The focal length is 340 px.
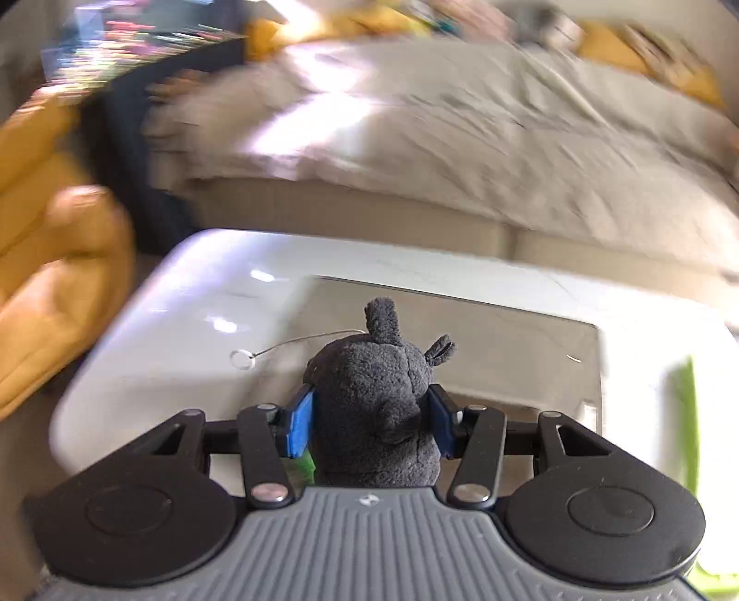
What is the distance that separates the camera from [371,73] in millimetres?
1227

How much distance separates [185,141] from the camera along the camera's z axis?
3.382 feet

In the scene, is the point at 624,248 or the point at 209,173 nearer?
the point at 624,248

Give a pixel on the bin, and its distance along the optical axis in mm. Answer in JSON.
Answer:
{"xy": [530, 333], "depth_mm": 442}

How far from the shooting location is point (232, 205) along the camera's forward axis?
1203 mm

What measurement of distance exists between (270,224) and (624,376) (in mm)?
1173

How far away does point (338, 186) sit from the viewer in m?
1.005

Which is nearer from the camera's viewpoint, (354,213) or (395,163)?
(395,163)

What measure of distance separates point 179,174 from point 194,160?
0.124m

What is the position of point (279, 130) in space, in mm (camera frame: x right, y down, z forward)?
(-313, -640, 1042)

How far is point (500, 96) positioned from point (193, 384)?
1426 millimetres

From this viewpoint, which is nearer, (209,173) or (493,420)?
(493,420)

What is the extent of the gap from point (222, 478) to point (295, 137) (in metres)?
1.000

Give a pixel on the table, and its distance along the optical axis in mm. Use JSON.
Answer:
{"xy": [194, 296], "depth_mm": 564}

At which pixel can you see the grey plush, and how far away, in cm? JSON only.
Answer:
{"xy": [377, 407], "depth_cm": 11.8}

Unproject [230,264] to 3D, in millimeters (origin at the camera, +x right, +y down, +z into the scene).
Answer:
(-266, -98, 614)

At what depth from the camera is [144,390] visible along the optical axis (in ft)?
1.421

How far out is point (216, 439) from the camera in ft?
0.282

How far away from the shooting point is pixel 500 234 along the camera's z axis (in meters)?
0.930

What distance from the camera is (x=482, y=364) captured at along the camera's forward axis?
417 millimetres
